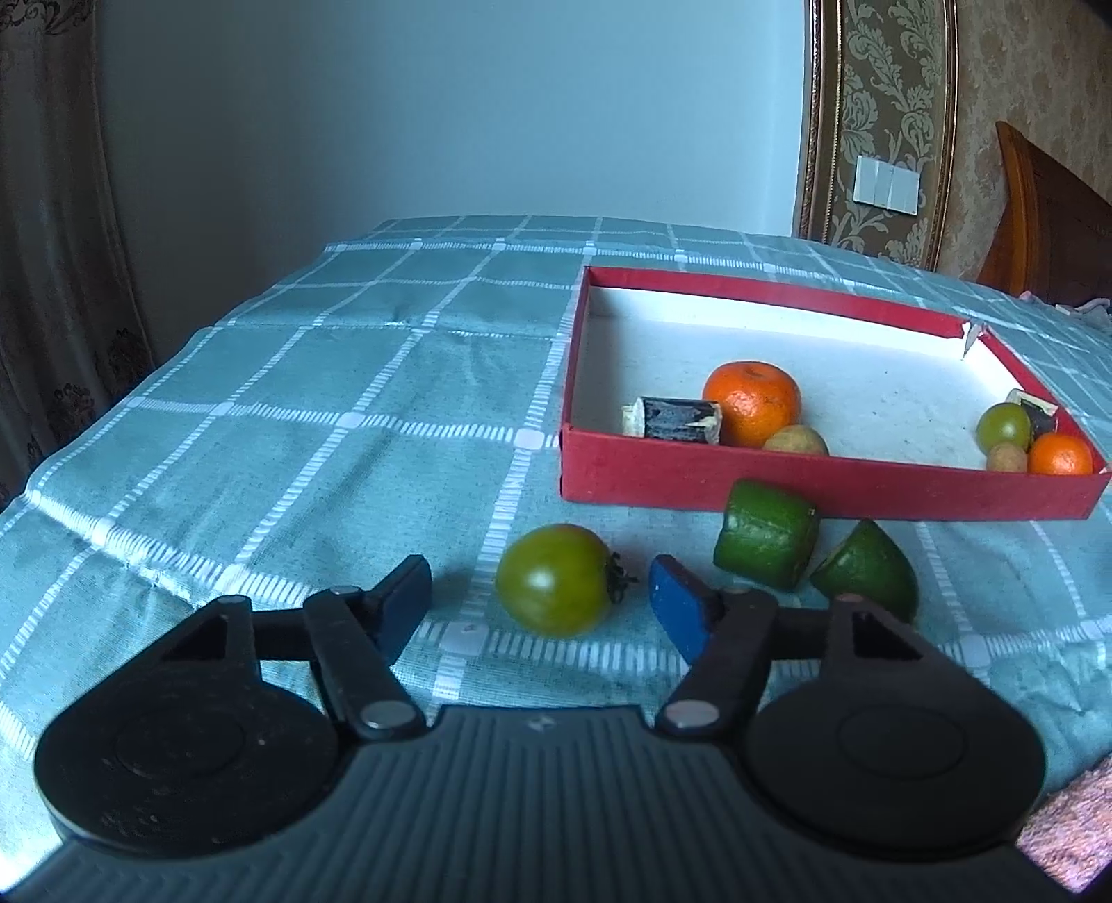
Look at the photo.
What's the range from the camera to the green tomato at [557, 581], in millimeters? 135 millimeters
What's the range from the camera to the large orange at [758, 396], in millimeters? 199 millimeters
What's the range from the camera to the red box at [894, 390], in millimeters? 267 millimeters
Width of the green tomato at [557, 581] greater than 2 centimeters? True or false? true
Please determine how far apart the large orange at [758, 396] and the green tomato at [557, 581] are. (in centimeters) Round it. 12 centimeters
